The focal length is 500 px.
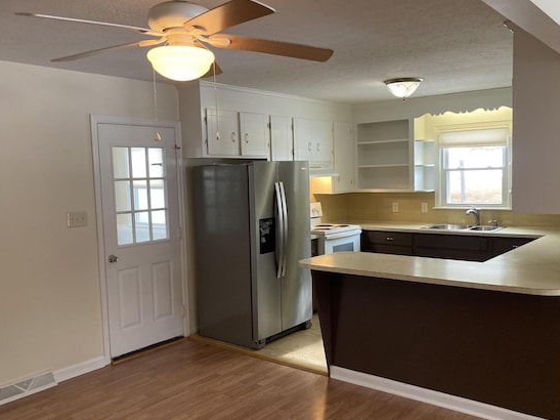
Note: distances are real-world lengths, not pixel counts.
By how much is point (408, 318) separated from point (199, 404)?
1.49 meters

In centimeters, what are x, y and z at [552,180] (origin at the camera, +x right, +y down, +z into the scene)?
(149, -16, 272)

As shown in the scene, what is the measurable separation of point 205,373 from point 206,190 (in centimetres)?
160

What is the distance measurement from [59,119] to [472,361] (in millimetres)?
3290

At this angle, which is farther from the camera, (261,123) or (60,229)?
(261,123)

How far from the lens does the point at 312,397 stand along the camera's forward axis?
3.31 m

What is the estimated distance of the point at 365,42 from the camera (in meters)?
3.06

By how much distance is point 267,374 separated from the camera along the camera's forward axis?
3760 millimetres

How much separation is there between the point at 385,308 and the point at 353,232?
7.10ft

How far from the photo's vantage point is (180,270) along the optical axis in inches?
183

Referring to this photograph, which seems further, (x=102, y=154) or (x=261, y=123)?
(x=261, y=123)

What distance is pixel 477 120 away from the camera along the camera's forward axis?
5440 millimetres

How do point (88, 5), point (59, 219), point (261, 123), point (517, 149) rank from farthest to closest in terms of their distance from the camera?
point (261, 123) > point (59, 219) > point (517, 149) > point (88, 5)

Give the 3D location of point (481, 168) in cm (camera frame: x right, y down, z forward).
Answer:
(221, -45, 547)

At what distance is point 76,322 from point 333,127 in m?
3.38

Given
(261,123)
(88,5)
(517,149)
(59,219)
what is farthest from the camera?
(261,123)

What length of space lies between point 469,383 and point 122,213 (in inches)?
115

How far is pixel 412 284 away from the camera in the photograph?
10.3ft

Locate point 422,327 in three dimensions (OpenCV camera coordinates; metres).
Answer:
(0.90, 0.74, 3.13)

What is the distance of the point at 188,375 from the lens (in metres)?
3.80

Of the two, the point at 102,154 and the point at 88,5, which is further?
the point at 102,154

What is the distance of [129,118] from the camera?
420cm

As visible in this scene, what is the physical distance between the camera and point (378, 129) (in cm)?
606
